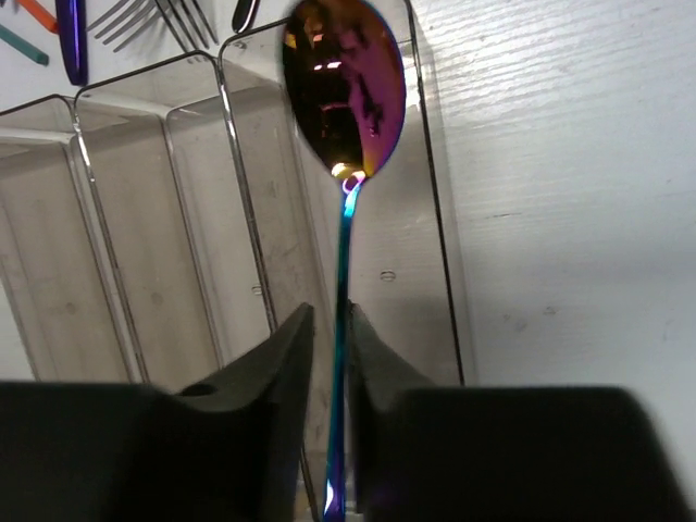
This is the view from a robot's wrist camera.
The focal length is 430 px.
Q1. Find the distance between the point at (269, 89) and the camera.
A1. approx. 21.6 cm

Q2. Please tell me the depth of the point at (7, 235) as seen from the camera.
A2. approx. 30.8 cm

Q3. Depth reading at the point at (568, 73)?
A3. approx. 18.2 cm

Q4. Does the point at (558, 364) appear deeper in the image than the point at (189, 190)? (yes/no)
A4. no

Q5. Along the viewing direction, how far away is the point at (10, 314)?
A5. approx. 32.8 cm

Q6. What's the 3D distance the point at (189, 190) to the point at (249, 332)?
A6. approx. 9.2 cm

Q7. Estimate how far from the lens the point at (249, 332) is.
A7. approx. 26.1 cm

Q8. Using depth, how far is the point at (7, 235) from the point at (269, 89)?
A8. approx. 23.9 cm

